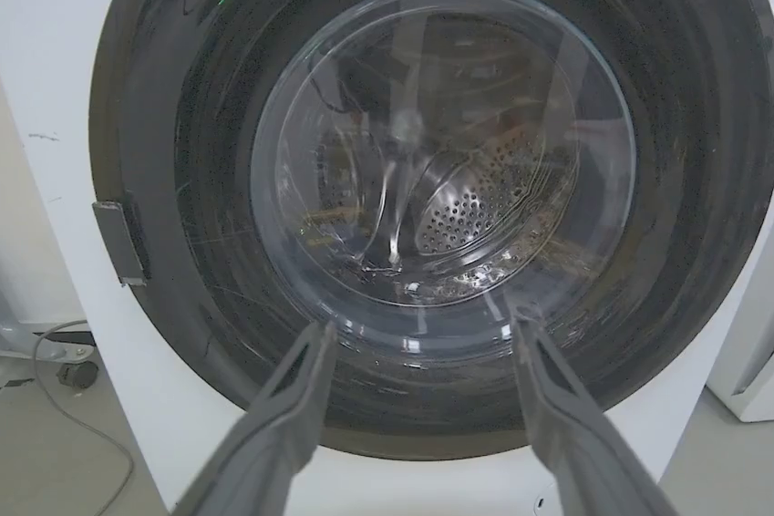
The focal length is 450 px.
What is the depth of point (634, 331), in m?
0.39
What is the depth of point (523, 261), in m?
0.43
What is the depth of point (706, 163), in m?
0.32
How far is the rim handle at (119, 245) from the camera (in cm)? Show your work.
Real size ≈ 6.2 cm
Edges: (105, 202), (133, 287)
Apparent size = sqrt((133 - 105)^2 + (287 - 202)^2) = 89 px
Distance from the camera = focal length * real size / apparent size = 450 * 6.2 / 89 = 31.3 cm
